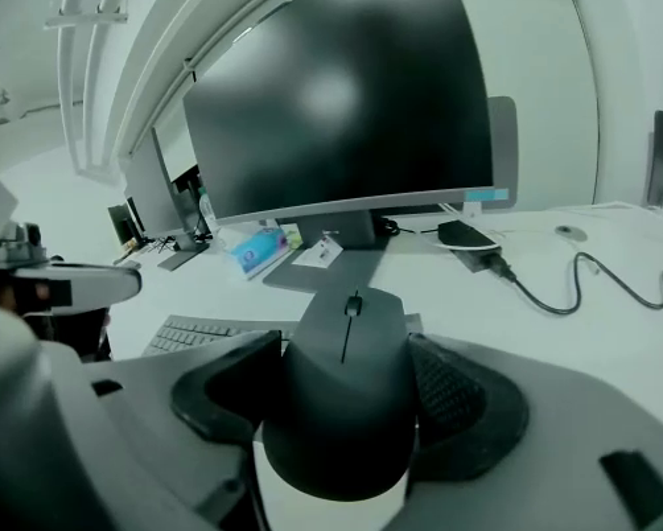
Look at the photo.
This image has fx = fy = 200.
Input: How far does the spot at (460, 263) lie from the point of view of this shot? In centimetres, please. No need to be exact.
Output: 27
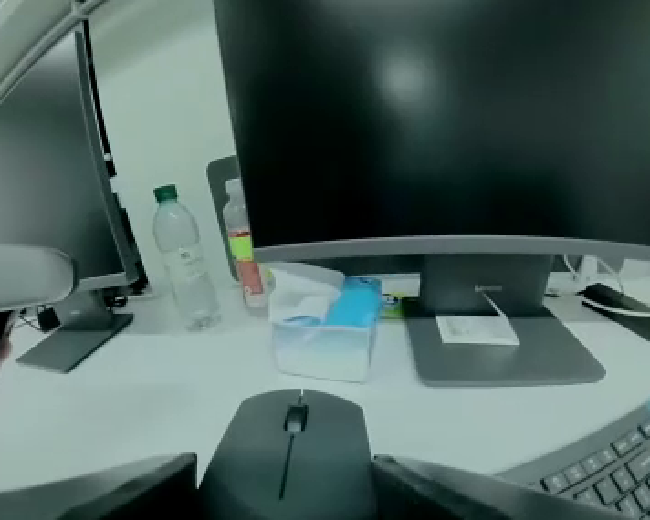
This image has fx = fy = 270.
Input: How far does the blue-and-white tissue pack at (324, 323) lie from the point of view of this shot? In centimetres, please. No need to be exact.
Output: 25
